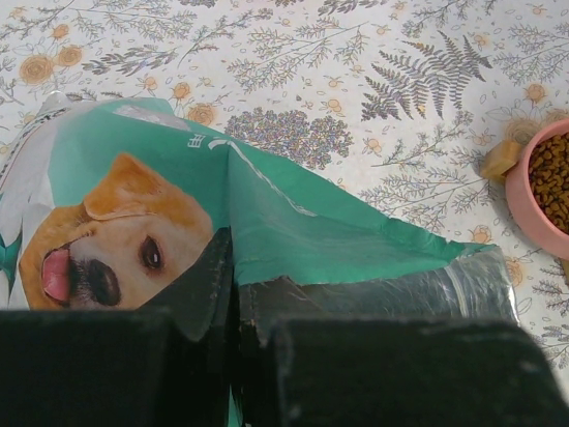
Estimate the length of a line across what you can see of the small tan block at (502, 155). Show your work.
Physical size: about 4.2 cm
Edges: (491, 179), (511, 140)
Size in pixels = sqrt((511 - 491)^2 + (179 - 140)^2) = 44 px
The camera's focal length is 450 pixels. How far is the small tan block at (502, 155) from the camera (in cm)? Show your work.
Distance = focal length * physical size / size in pixels = 450 * 4.2 / 44 = 43.0 cm
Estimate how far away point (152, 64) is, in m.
0.50
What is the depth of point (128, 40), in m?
0.52
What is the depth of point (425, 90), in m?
0.47
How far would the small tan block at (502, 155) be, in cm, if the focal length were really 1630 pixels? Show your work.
Distance = focal length * physical size / size in pixels = 1630 * 4.2 / 44 = 155.6 cm
